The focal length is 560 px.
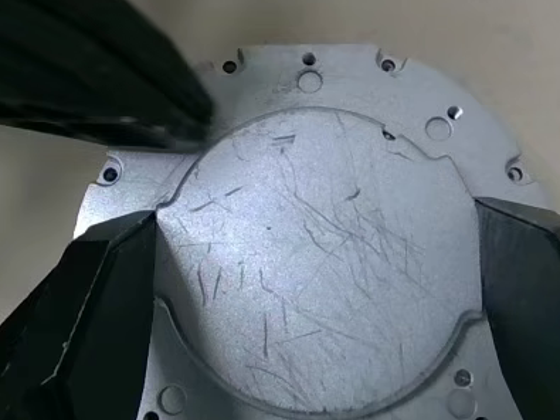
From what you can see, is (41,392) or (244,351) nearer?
(41,392)

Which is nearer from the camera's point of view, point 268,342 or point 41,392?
point 41,392

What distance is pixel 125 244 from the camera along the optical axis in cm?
8.4

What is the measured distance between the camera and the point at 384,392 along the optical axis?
3.81 inches

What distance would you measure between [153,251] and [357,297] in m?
0.036

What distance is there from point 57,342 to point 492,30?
0.127 meters

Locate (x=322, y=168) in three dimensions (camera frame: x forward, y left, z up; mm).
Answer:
(103, -8, 8)

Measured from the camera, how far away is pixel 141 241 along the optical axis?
0.303 ft

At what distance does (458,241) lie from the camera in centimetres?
10.1

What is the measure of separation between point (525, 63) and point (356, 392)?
0.094 metres

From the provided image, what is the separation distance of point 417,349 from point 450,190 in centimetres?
2.8

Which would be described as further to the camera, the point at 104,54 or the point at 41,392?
the point at 104,54

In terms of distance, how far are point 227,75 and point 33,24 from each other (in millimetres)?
39

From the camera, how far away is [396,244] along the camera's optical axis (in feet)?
0.330

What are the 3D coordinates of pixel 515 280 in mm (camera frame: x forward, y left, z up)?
(89, -36, -11)

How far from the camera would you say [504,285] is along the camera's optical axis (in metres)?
0.092

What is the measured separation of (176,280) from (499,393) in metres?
0.057

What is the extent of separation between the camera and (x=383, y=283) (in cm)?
9.9

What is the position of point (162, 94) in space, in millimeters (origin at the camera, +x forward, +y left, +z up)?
(98, 21, 21)

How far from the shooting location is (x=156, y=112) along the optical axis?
0.097 metres

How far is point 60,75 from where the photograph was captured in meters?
0.084
